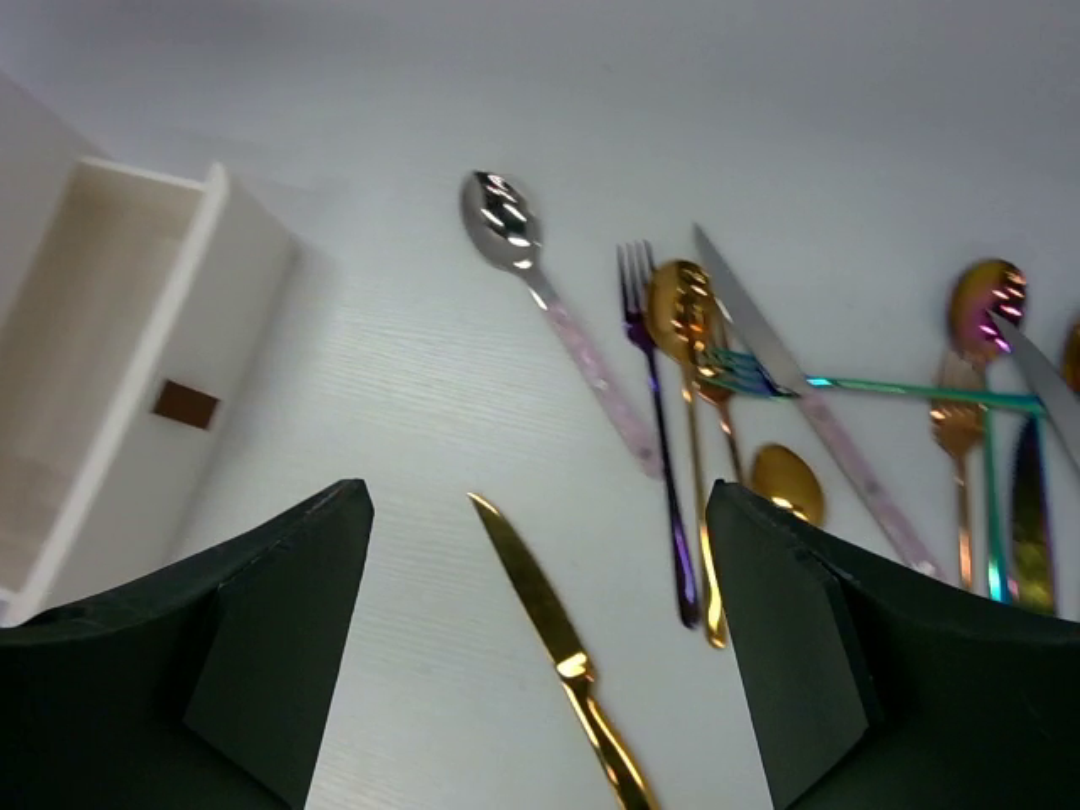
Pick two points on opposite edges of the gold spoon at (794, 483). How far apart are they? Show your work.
Physical size ≈ 4.0 cm
Edges: (754, 461), (824, 500)
Apparent size = sqrt((824 - 754)^2 + (500 - 461)^2) = 80 px
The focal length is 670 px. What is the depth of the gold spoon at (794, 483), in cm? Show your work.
Distance = focal length * physical size / apparent size = 670 * 4.0 / 80 = 33.5 cm
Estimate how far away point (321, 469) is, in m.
0.40
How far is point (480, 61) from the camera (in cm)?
45.1
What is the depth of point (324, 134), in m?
0.46
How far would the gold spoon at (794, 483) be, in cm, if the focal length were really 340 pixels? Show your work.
Distance = focal length * physical size / apparent size = 340 * 4.0 / 80 = 17.0 cm
